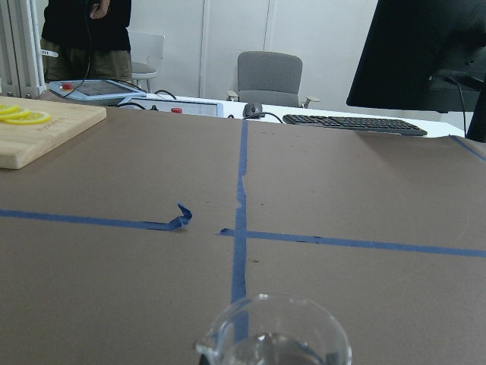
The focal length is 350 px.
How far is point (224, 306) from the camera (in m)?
0.222
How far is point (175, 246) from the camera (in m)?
0.277
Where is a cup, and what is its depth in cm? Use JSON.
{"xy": [263, 328], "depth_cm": 20.2}
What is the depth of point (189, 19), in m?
2.322
